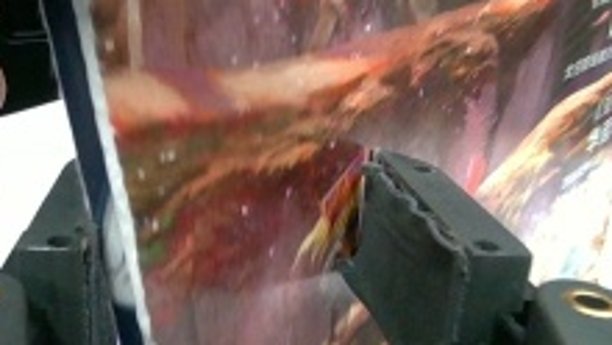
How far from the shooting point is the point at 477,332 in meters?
0.08

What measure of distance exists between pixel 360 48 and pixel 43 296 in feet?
0.25

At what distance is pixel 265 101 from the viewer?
103 mm

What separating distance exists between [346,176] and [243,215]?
19 mm

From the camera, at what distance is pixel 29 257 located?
0.07 metres

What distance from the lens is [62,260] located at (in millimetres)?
67

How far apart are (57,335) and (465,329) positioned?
0.05 meters

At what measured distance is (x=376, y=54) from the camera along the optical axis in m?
0.12

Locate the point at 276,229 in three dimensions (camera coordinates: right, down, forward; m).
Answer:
(-0.006, 0.010, 0.112)

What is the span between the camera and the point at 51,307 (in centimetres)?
6.8

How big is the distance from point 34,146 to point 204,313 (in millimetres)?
385

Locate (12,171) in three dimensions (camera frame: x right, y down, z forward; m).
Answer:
(-0.208, -0.001, 0.402)

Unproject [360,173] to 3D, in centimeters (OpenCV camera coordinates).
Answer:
(0.9, 0.0, 10.7)

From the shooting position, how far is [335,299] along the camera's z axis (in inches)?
4.62

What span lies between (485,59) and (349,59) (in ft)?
0.15

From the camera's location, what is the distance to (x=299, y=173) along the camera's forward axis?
113mm

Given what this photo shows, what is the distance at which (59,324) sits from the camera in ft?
0.23
